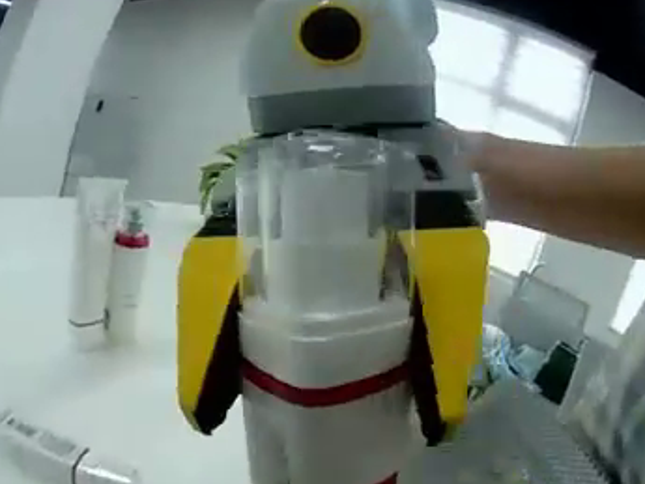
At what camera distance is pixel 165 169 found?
115.52 inches

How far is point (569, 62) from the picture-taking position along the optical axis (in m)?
2.297

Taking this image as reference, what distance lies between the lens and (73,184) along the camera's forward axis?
10.249ft

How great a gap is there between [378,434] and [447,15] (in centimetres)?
310.0

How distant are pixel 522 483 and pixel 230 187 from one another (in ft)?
0.668

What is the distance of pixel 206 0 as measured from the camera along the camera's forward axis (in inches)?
112.21

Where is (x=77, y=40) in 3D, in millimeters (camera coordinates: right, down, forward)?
(-1691, -1561, 2168)

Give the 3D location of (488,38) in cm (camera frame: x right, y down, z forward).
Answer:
(116.3, -154.1, 241.8)

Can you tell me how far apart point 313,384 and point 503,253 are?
2687mm

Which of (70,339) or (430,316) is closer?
(430,316)

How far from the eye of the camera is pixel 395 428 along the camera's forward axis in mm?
71

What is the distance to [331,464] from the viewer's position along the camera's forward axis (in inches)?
2.55

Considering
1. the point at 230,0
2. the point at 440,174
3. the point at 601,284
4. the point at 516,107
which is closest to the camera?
the point at 440,174

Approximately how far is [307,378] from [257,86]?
0.125m

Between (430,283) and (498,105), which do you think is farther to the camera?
(498,105)

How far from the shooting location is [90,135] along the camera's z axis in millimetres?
3070

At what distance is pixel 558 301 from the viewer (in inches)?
72.79
